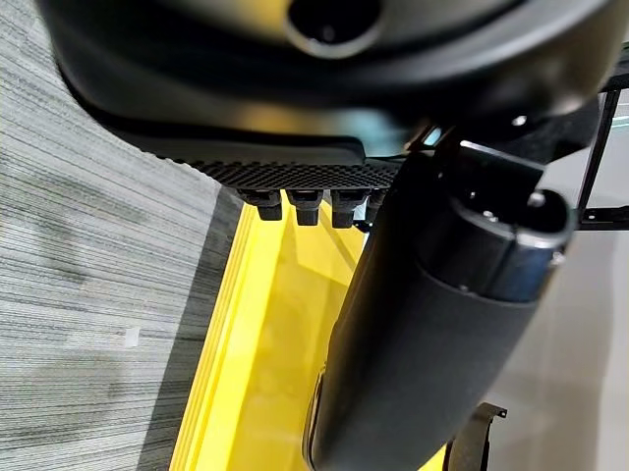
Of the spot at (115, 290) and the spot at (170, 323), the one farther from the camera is the spot at (170, 323).
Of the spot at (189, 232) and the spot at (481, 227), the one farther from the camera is the spot at (189, 232).
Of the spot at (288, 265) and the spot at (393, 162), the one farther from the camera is the spot at (288, 265).
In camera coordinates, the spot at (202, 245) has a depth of 750 millimetres.
